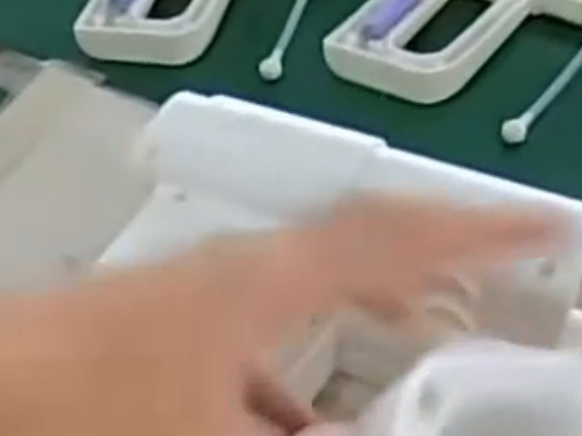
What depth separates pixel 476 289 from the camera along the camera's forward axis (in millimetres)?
496

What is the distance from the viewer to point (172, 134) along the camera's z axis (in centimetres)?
53.7

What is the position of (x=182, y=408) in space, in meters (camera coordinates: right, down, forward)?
(-0.024, 0.042, 0.251)

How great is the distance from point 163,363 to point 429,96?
1.688 ft

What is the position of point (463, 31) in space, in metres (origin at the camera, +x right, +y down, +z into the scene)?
(0.112, -0.121, 0.763)

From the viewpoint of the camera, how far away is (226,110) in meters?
0.54

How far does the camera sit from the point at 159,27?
0.78 metres

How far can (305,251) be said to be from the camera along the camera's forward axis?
0.983ft

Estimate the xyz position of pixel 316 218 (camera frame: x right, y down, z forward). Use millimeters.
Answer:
(6, 0, 300)

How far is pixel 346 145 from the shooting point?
0.53m

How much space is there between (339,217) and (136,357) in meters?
0.07

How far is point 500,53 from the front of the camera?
2.530 ft

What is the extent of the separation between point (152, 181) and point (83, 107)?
7.90 inches

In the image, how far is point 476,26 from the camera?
0.77m

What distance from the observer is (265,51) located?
779mm

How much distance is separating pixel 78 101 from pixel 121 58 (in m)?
0.07
